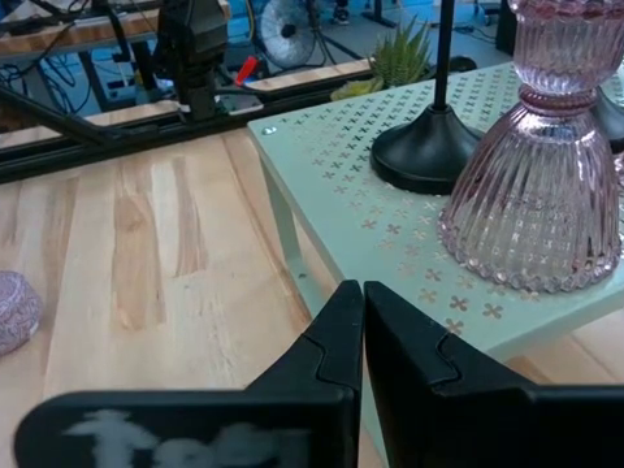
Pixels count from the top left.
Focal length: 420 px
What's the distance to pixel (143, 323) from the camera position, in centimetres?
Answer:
Close to 34.1 cm.
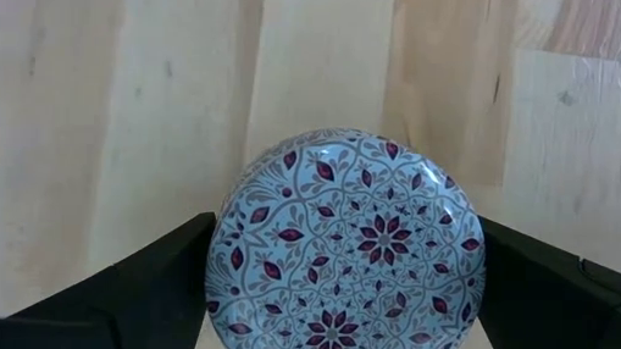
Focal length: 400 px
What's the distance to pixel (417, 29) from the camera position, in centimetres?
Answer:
Close to 13.5 cm.
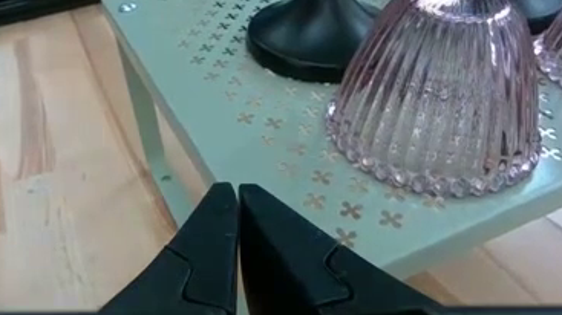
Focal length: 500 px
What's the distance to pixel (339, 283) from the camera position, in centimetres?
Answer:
Close to 6.7 cm.
